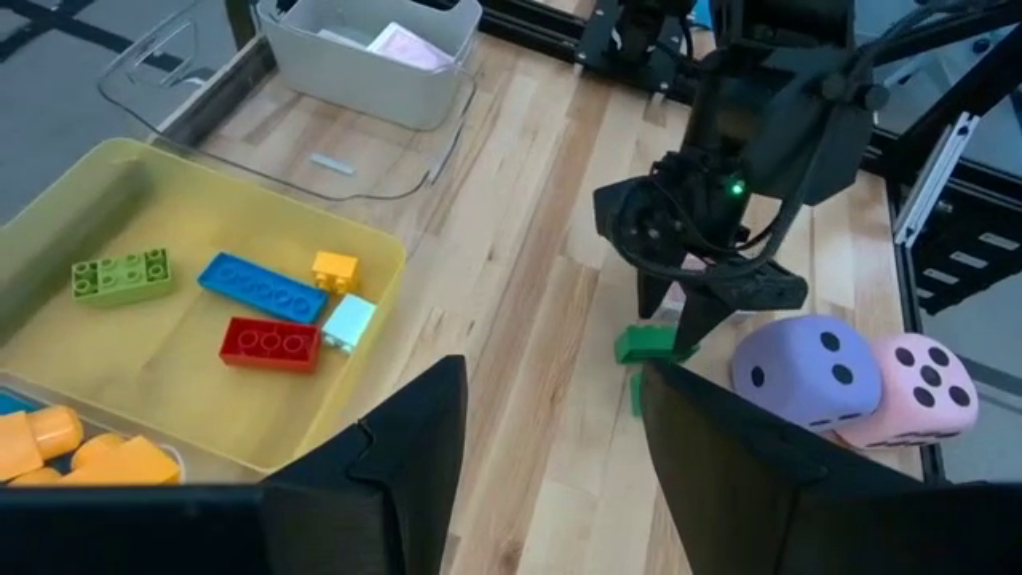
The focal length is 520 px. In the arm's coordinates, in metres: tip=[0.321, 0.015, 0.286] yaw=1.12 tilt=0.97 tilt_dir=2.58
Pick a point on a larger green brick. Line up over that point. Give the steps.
Larger green brick: at (115, 281)
Spot straight below the gripper: (462, 566)
Error right in the picture: about -0.274 m
Error up in the picture: about 0.181 m
Picture right, in the arm's axes = (cos(yaw), sin(yaw)) = (cos(1.12), sin(1.12)) = (0.436, 0.900)
Picture up, in the arm's axes = (-sin(yaw), cos(yaw)) = (-0.900, 0.436)
Move = error right * picture right + error up * picture up = -0.274 * (0.436, 0.900) + 0.181 * (-0.900, 0.436) = (-0.282, -0.168) m
Goal = tip + move = (0.321, 0.015) + (-0.282, -0.168) = (0.039, -0.153) m
Distance to move = sqrt((-0.282)^2 + (-0.168)^2) = 0.328 m
Lined up before the move (within 0.02 m)? 0.328 >= 0.02, so no
